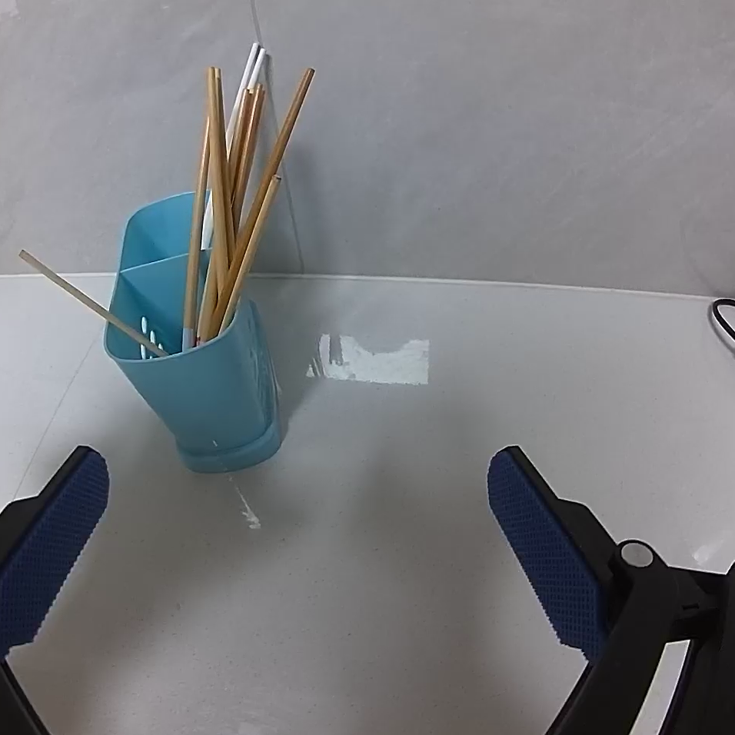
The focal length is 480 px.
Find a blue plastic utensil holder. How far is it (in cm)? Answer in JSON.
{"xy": [215, 392], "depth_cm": 25.7}
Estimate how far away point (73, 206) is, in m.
0.427
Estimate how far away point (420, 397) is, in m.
0.340
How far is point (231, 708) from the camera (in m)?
0.207
